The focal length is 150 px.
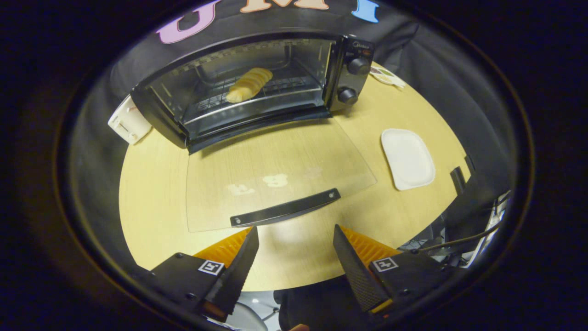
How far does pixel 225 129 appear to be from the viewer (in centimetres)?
22.0

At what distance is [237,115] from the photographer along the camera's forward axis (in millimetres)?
228

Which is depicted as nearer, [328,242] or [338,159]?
[328,242]

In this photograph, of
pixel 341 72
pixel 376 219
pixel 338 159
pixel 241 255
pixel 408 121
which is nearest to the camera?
pixel 241 255

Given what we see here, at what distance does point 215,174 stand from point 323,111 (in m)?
0.231

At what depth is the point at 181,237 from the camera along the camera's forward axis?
7.10 inches

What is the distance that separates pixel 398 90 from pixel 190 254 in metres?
0.770

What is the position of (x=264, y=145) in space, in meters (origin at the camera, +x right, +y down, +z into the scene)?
(-0.057, -0.053, 0.255)

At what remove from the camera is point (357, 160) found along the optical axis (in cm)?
24.7

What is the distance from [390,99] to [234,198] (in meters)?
0.490

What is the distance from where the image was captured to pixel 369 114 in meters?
0.300

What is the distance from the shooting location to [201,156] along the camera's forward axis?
0.805ft

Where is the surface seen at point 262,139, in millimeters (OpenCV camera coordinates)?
(-64, -67, 261)

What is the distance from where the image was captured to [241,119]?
230 mm

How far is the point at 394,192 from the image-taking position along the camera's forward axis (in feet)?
0.731

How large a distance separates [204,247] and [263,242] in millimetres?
105

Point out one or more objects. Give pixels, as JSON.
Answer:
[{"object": "clear glass oven door", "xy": [279, 175]}, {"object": "black toaster oven", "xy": [257, 87]}, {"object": "round pale wooden table", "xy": [147, 192]}]

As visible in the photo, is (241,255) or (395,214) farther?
(395,214)
